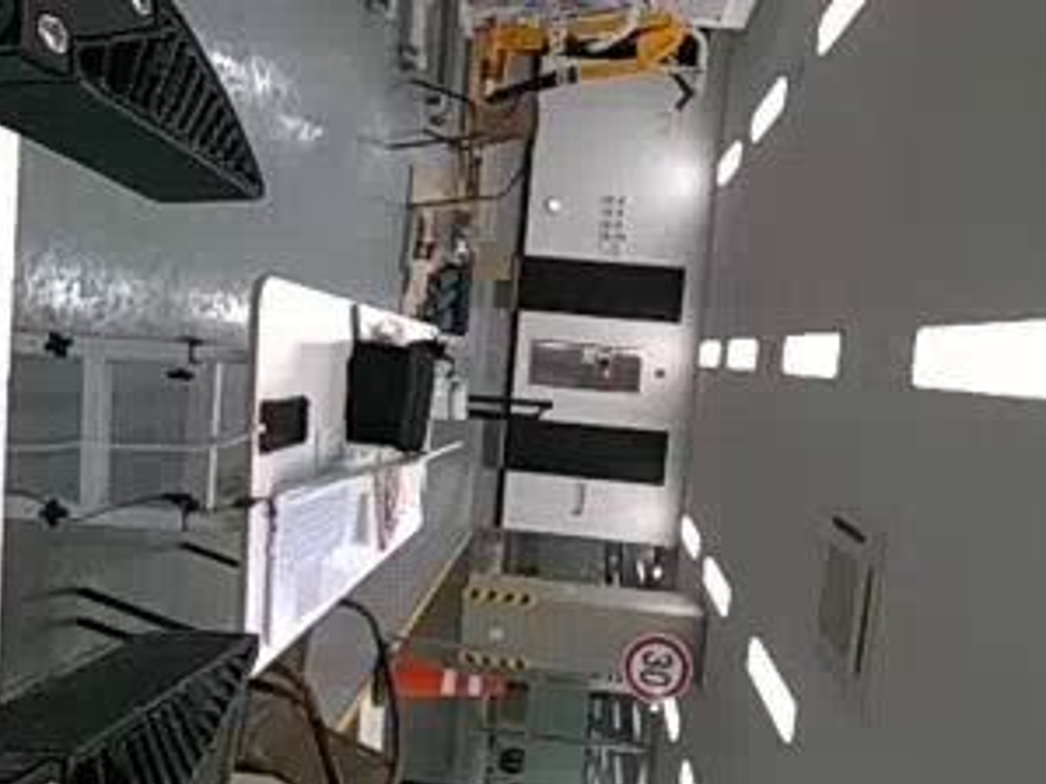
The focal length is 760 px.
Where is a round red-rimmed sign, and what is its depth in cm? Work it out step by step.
Pixel: (655, 659)
Edge pixels: (624, 666), (690, 666)
Span in pixels = 690 - 624 = 66 px
True span: about 46.8 cm
Depth = focal length * true span / span in pixels = 760 * 46.8 / 66 = 538.9 cm
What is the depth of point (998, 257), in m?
2.905
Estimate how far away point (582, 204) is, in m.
8.528
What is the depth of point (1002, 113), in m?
2.959
